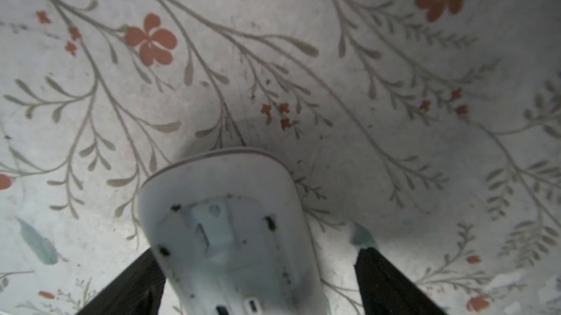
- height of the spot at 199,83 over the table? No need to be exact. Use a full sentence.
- Relative to the table, the height of the spot at 199,83 is 0 millimeters.
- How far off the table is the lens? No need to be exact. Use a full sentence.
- The camera is 78 millimeters above the table.
